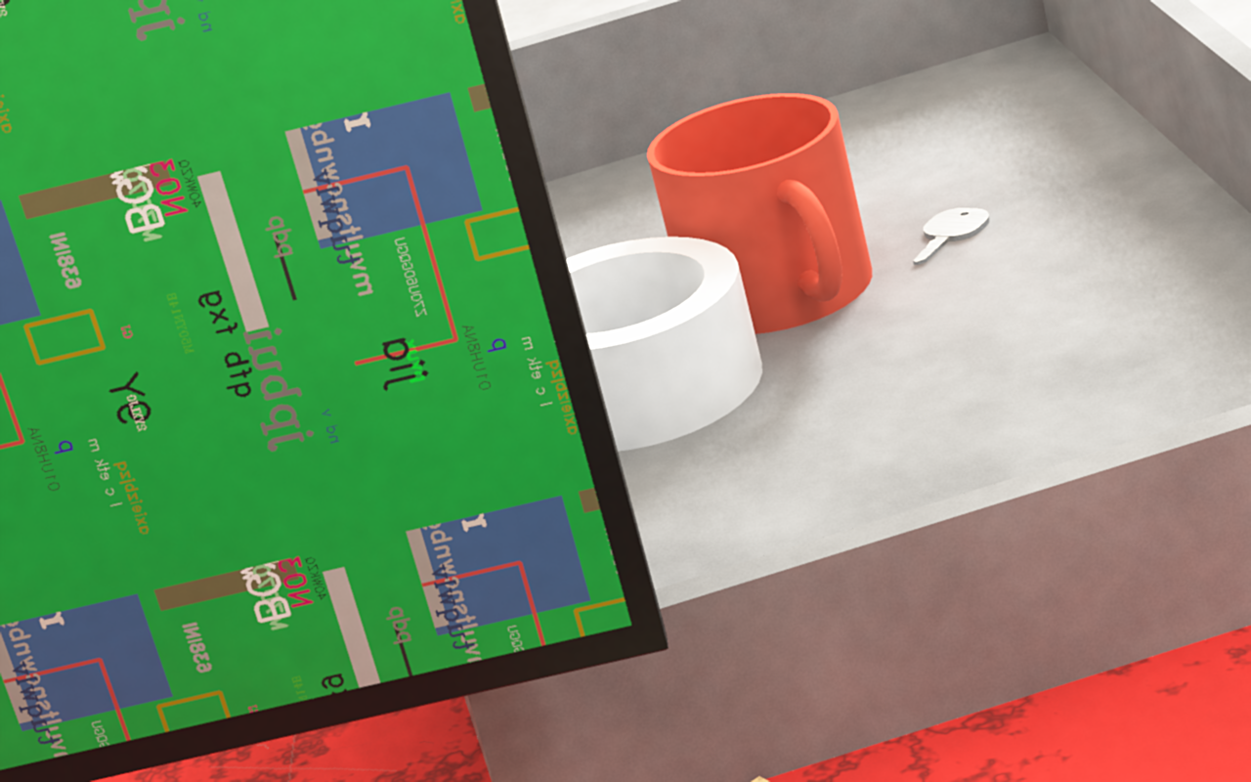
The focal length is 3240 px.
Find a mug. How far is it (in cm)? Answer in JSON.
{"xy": [769, 204], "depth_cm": 138.4}
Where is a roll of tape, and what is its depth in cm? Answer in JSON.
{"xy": [673, 349], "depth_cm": 132.5}
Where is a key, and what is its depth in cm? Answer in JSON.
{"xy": [951, 229], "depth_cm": 145.5}
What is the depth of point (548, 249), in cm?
93.0
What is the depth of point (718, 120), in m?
1.452
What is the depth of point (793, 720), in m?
1.093
